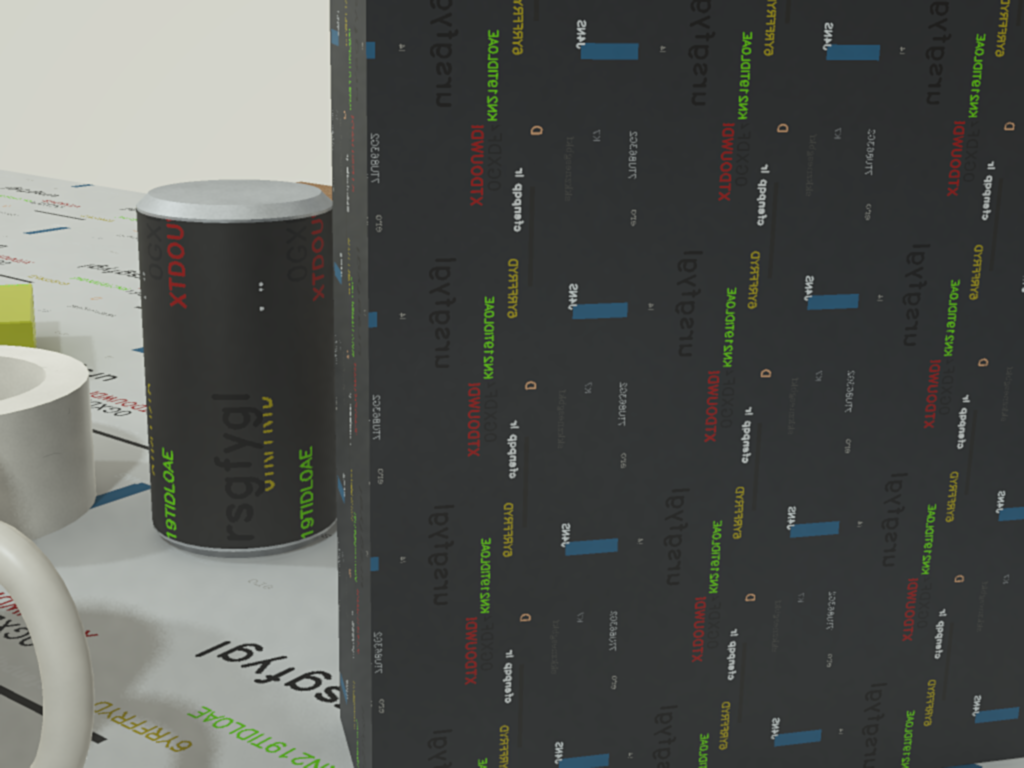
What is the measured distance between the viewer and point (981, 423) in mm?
355

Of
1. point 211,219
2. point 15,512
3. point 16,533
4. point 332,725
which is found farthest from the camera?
point 15,512

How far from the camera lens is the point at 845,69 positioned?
32.2 centimetres

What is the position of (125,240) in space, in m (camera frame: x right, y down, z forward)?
(-0.279, -0.104, 1.064)

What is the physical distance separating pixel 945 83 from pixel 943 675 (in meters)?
0.148

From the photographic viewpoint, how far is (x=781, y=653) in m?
0.359

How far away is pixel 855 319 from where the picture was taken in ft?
1.113

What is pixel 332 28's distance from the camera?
0.345 m

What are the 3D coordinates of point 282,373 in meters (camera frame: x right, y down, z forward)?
(-0.076, -0.003, 0.490)

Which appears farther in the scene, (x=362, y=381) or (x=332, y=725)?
(x=332, y=725)

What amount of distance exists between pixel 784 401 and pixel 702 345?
0.083 ft

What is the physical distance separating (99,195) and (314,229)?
0.832 meters

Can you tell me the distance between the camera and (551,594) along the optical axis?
0.340 metres

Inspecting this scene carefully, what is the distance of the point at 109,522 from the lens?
53.6 cm

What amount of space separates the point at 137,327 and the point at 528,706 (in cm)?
52.7

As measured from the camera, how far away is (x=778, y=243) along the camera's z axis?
1.081 feet

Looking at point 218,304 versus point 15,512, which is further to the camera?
point 15,512

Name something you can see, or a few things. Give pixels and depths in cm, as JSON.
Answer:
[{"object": "can", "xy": [239, 364], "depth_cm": 48.3}]
